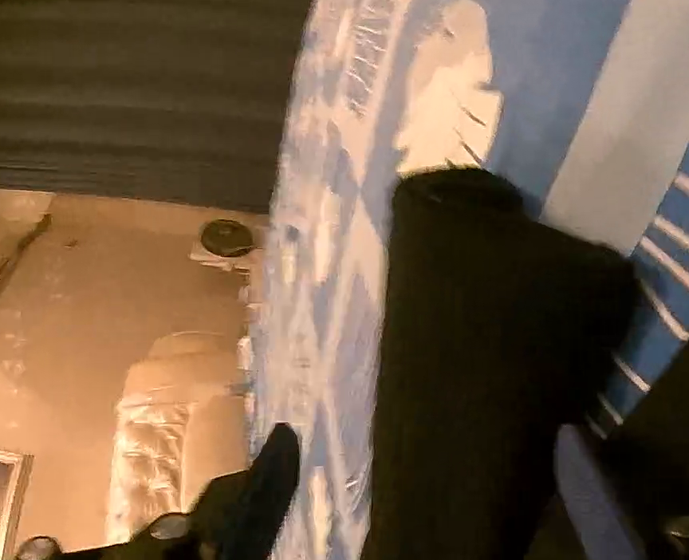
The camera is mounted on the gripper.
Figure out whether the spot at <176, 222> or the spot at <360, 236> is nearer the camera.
Looks like the spot at <360, 236>.
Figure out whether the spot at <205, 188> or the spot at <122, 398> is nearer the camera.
Looks like the spot at <122, 398>.
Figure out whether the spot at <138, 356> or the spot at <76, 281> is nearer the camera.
Looks like the spot at <138, 356>.
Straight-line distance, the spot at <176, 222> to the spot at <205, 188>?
They're about 0.35 meters apart.
